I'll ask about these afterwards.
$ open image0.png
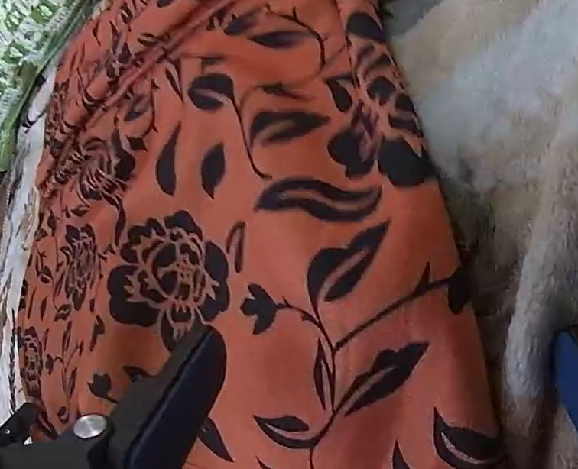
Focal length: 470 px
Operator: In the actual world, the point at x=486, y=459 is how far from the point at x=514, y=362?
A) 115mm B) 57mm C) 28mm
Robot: C)
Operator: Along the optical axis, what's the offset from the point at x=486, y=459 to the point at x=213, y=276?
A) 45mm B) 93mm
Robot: B)
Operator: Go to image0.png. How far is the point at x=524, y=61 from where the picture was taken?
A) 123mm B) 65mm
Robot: A)
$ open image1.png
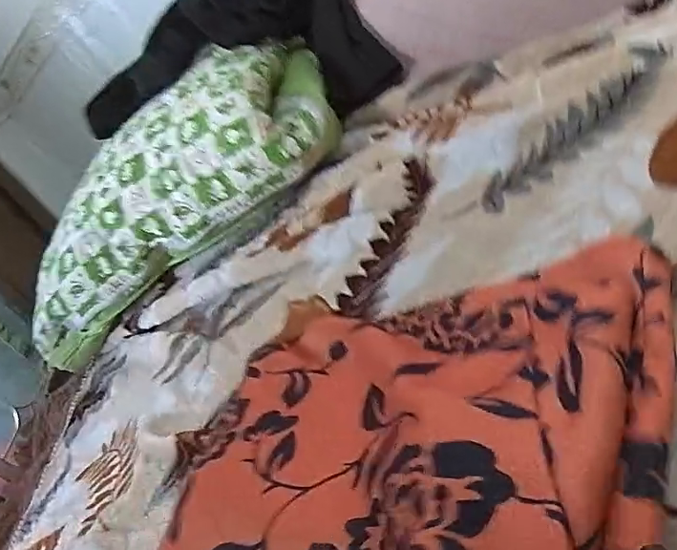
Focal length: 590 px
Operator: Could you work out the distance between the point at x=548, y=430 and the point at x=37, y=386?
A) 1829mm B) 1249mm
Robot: B)
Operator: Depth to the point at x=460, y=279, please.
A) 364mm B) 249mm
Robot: A)
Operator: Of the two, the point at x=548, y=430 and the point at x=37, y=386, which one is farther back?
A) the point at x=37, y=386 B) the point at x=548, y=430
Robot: A)
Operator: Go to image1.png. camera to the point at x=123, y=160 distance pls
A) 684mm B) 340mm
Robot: A)
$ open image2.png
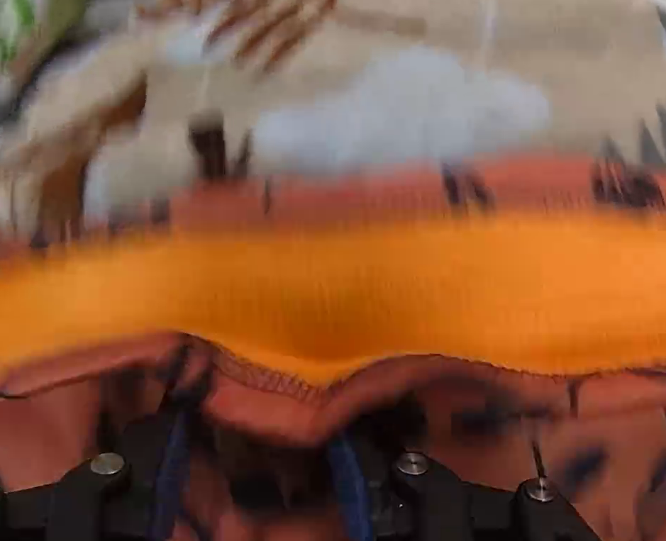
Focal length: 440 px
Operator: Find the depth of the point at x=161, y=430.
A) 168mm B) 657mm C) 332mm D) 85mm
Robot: D)
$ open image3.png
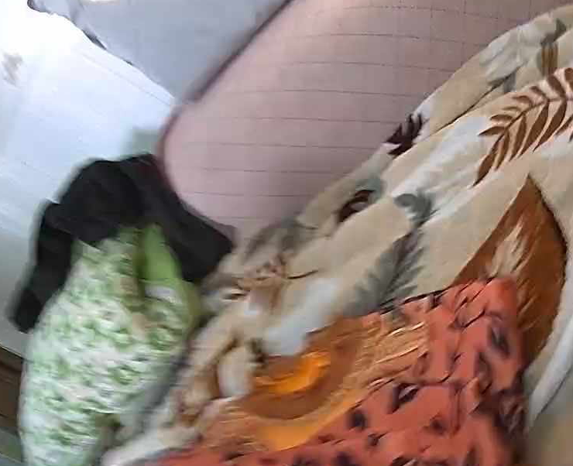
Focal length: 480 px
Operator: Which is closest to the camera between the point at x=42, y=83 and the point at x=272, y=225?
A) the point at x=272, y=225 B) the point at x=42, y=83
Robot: A)
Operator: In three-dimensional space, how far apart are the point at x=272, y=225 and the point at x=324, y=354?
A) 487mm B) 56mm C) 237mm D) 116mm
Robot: C)
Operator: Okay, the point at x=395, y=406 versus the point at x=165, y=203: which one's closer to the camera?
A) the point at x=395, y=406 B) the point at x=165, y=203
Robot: A)
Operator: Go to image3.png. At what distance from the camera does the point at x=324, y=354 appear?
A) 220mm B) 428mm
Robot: B)
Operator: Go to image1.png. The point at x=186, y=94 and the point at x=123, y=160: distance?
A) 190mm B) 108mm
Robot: B)
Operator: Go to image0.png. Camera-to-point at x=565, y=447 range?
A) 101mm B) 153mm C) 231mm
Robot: A)
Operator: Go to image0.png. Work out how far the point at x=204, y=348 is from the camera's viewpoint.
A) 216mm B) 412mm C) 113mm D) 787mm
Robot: C)
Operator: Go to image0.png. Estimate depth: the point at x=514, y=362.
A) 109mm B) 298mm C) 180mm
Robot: A)
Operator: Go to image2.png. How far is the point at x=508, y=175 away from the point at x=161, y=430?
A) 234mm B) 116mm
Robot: B)
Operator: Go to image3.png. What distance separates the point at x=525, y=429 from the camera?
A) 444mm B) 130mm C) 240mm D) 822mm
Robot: C)
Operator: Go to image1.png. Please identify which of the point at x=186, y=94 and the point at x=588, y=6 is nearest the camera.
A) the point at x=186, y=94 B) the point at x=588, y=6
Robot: B)
